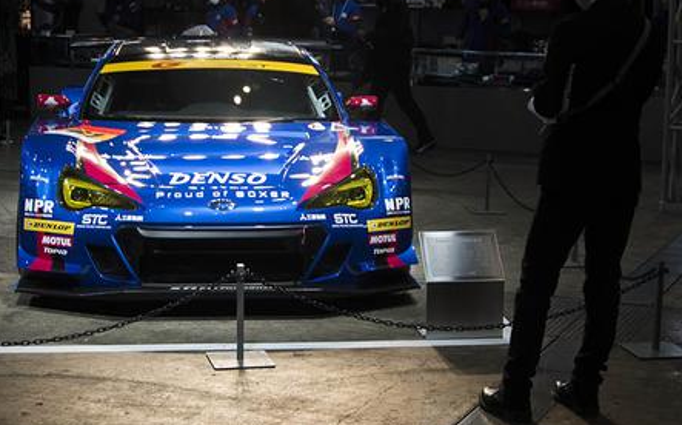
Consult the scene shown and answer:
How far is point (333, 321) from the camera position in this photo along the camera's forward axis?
744 centimetres

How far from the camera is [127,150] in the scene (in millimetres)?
7491

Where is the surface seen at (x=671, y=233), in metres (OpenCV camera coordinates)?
(2.47, 0.16, 10.57)

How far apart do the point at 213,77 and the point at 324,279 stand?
2014 mm

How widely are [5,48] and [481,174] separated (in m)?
6.20

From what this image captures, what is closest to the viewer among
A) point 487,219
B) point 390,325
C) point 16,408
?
point 16,408

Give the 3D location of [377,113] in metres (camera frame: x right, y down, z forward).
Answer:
(0.22, -0.59, 8.52)

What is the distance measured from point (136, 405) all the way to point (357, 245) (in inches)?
70.3

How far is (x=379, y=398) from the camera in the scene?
601 centimetres

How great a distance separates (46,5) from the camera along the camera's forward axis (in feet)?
64.0

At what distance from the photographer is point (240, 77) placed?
28.7 feet

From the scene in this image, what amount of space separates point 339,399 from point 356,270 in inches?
56.0

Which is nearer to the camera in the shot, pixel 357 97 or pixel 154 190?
pixel 154 190

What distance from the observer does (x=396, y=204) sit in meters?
7.44

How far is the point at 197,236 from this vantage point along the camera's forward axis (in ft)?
23.1

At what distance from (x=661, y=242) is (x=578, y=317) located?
285cm

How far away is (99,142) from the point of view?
7.60m

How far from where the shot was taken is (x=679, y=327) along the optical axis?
7.43 meters

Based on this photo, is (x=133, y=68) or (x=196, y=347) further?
(x=133, y=68)

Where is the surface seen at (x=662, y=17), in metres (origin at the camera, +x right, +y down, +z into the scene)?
(3.52, -2.14, 15.51)

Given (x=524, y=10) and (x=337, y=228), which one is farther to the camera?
(x=524, y=10)

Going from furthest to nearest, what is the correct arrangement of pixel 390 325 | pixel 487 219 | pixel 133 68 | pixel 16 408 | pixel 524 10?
pixel 524 10, pixel 487 219, pixel 133 68, pixel 390 325, pixel 16 408

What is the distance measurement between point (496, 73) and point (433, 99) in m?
0.78
